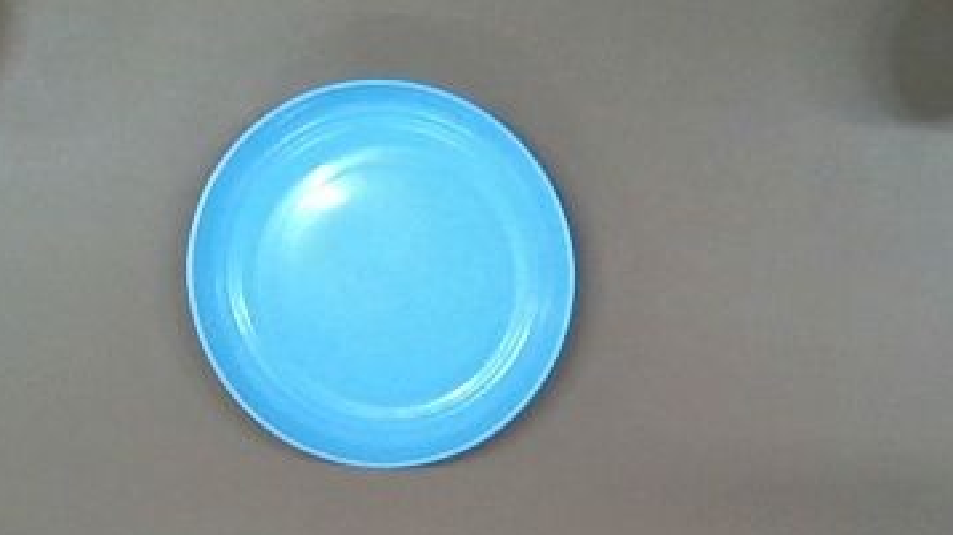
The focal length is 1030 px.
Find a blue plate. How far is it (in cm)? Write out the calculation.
Location: (379, 246)
Endpoints: (244, 136), (519, 411)
Size in the image = √((519 - 244)² + (411 - 136)²) = 389 px
True size ≈ 19.8 cm
Distance from the camera = focal length × true size / size in the image = 1030 × 19.8 / 389 = 52.4 cm
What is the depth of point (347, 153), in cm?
53.3
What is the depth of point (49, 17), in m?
0.527
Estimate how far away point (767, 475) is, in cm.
57.6
